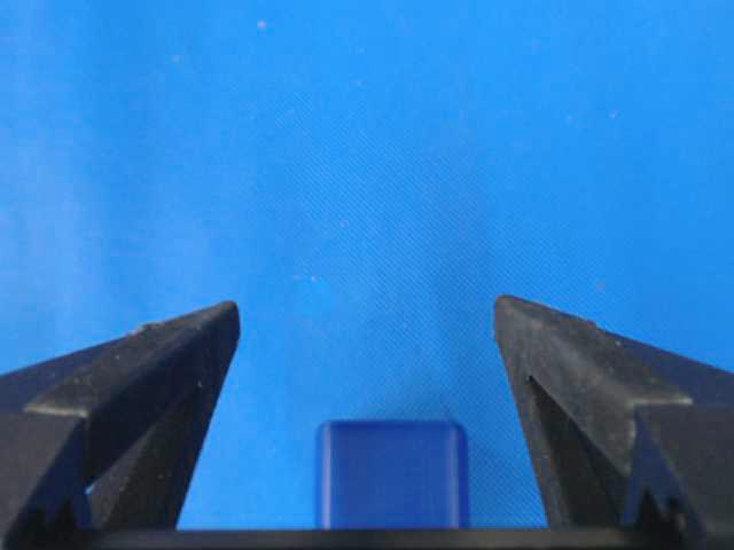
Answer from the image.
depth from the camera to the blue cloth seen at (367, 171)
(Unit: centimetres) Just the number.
24.1
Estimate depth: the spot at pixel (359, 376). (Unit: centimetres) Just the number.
22.9
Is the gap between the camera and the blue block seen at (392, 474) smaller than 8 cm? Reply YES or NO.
NO
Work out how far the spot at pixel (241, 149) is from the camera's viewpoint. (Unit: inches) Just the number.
9.8
